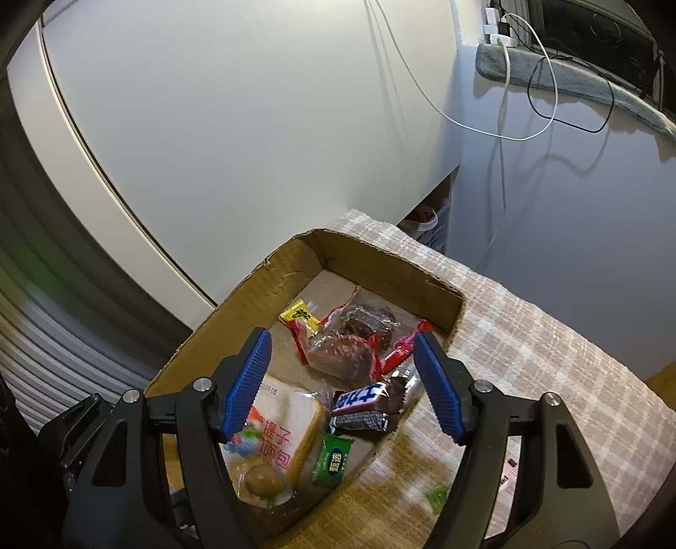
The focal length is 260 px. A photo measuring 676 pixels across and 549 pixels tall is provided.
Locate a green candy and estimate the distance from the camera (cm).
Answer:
(334,460), 15.3 cm

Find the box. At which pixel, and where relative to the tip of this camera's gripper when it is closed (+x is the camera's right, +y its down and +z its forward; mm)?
(380, 258), offset (33, -44, 85)

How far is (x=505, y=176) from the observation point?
1.673 feet

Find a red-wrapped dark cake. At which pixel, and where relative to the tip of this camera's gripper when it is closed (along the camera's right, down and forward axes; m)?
[338, 355], offset (-0.002, 0.026, 0.049)

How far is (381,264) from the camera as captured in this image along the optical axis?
21.9cm

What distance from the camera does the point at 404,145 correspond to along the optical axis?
0.399 metres

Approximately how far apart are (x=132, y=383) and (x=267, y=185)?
455mm

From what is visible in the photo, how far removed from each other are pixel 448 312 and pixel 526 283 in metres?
0.667

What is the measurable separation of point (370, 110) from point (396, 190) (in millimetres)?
166

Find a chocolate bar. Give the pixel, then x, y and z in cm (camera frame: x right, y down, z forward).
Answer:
(363,406), at (1.5, 8.7, 14.6)

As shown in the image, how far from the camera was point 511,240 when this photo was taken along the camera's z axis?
2.002ft

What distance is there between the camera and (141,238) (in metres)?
0.184

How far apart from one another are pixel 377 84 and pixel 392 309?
0.975 feet

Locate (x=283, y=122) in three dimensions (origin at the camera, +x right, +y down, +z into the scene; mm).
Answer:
(-60, -152, 239)

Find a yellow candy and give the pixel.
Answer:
(300, 315)

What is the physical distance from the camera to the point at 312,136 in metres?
0.275

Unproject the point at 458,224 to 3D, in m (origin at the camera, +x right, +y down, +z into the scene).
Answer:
(0.365, -0.132, 0.736)

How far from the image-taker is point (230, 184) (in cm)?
23.5

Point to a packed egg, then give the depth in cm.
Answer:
(262, 482), 11.8 cm

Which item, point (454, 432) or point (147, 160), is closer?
point (454, 432)

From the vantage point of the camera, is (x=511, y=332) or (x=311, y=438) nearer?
(x=311, y=438)

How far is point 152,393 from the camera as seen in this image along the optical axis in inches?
6.68

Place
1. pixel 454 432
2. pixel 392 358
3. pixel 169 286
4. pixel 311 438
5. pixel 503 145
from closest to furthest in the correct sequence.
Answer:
pixel 454 432 < pixel 311 438 < pixel 392 358 < pixel 169 286 < pixel 503 145
